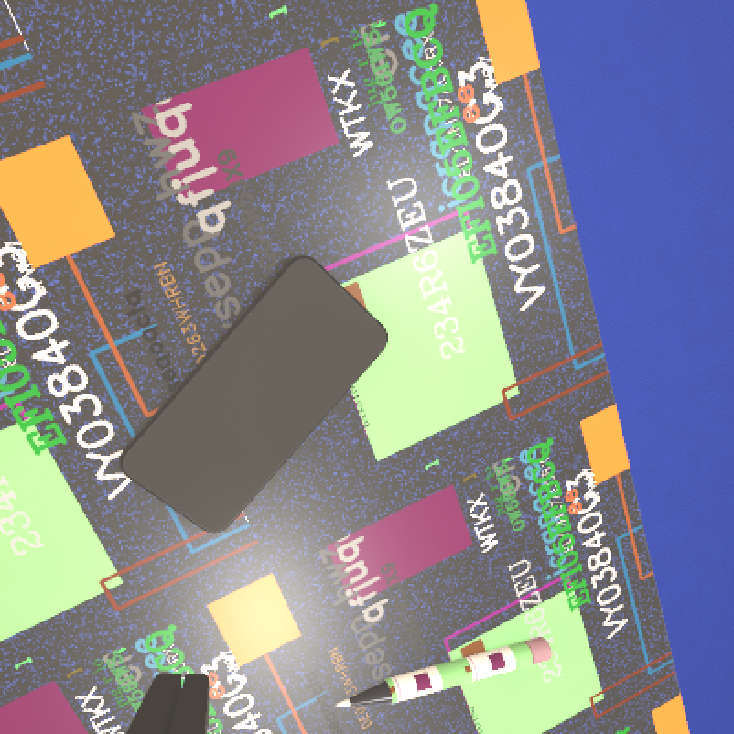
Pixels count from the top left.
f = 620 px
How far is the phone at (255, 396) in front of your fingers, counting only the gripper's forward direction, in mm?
208
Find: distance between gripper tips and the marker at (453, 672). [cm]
32.4
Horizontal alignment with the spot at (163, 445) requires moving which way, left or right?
left
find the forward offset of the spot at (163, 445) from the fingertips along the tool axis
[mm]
196
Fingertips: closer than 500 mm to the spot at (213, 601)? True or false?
True.
